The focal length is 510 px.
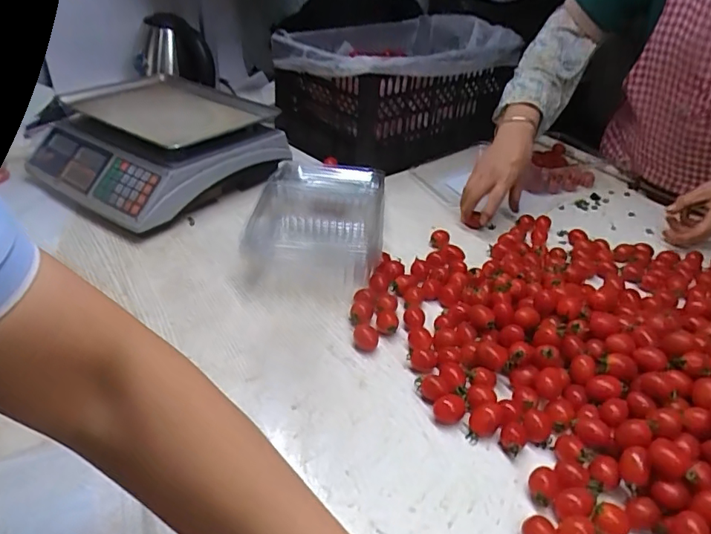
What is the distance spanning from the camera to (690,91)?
2.384ft

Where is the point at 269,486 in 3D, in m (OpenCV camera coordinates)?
(-0.048, 0.123, 0.287)

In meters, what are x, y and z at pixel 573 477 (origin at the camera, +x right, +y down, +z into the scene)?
(0.189, 0.182, 0.444)

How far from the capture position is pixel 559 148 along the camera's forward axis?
3.487 feet

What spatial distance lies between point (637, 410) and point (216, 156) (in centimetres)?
66.5

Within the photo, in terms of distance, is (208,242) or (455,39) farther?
(455,39)

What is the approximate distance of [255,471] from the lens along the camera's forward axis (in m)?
0.289

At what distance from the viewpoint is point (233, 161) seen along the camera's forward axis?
83.3 centimetres

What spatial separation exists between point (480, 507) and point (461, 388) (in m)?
0.119

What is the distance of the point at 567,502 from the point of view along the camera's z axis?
42.4 cm

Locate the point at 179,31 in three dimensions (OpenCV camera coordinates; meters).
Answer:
(-0.404, -0.540, 1.178)

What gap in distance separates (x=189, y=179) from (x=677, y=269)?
2.348 ft

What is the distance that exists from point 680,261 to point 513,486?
46.0cm

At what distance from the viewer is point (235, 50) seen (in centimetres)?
159.3

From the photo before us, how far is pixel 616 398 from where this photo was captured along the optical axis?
0.492 metres

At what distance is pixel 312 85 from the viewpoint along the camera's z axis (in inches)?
41.98

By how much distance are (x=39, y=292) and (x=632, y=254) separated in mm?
745

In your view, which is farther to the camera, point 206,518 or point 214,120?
point 214,120

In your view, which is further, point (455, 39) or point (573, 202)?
point (455, 39)

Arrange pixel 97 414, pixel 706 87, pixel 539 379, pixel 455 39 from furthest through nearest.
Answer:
pixel 455 39 > pixel 706 87 > pixel 539 379 > pixel 97 414

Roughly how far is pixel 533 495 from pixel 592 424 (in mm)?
88

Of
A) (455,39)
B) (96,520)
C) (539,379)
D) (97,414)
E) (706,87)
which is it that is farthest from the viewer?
(455,39)

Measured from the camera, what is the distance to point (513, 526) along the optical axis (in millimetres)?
425
